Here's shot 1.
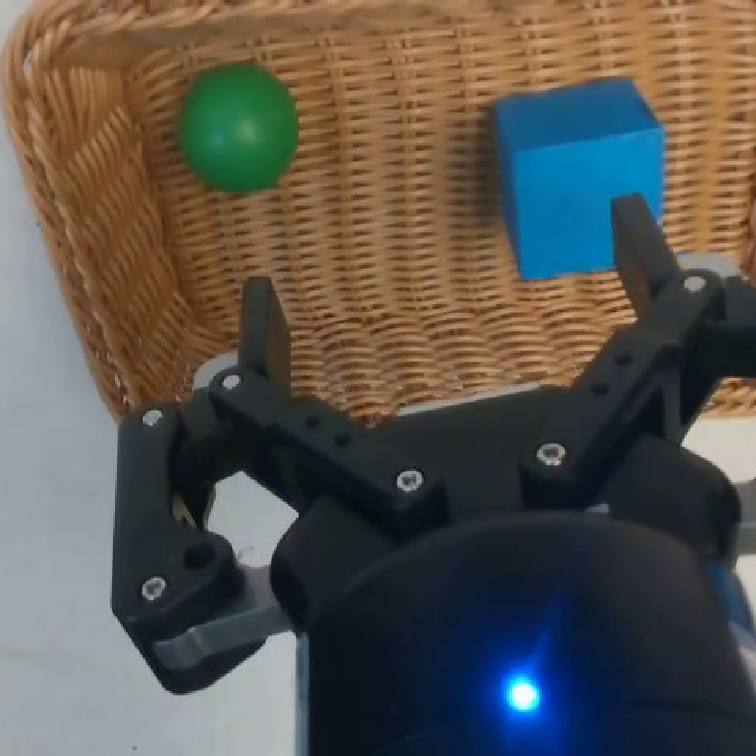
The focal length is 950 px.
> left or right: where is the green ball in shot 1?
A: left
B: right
A: left
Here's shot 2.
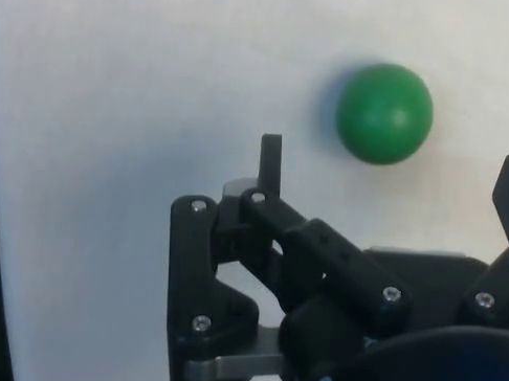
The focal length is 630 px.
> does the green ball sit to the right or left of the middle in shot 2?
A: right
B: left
A: right
